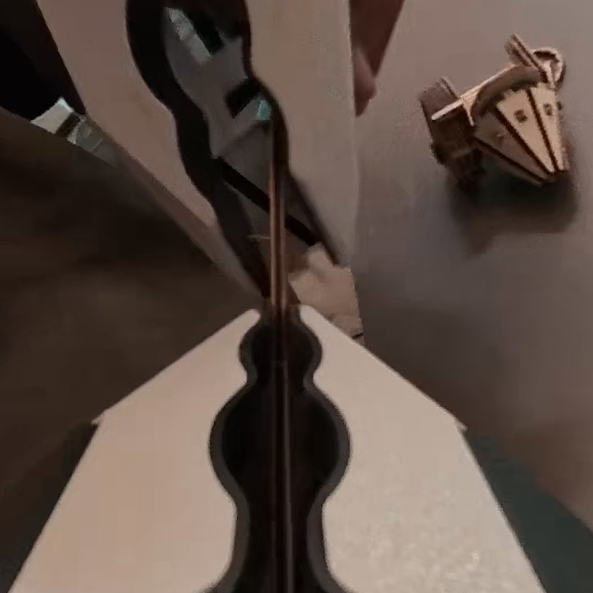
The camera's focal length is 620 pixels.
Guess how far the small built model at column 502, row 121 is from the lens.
23.5cm

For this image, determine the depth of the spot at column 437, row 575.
6.9cm

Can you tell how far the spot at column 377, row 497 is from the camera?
8.0cm

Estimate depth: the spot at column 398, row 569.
7.0cm

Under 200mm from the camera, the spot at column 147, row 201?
Nope

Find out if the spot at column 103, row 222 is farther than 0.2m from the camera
Yep

